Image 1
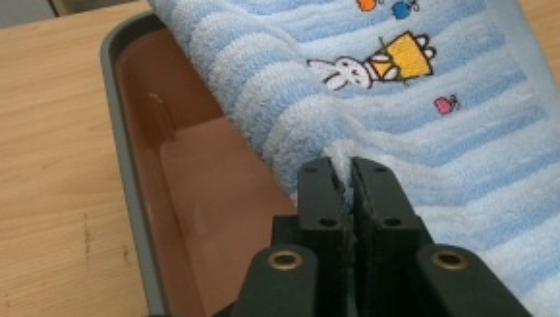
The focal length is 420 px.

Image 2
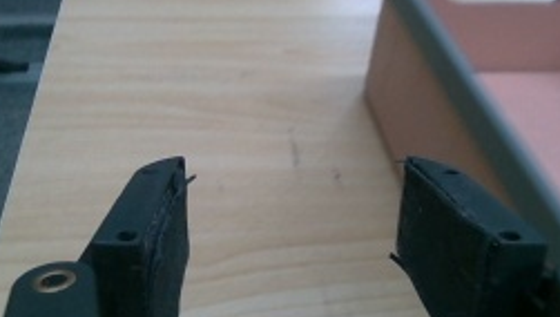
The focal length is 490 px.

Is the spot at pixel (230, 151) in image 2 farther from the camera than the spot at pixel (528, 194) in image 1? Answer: Yep
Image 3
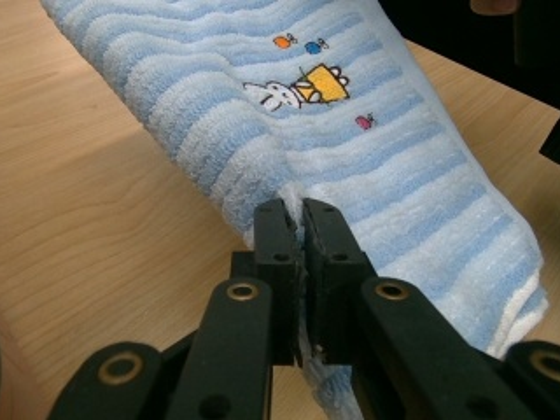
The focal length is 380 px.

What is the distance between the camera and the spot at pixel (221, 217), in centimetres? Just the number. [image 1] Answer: 25.7
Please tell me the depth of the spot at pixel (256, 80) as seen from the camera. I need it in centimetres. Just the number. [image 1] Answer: 13.5
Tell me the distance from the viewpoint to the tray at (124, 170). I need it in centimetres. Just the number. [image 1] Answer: 17.3
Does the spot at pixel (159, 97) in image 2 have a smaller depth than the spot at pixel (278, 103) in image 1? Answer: Nope
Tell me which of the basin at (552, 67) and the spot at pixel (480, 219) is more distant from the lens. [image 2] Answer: basin at (552, 67)
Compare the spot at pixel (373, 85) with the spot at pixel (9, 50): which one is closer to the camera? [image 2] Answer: spot at pixel (373, 85)
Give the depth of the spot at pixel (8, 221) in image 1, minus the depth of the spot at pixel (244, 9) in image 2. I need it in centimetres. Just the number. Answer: -11.2
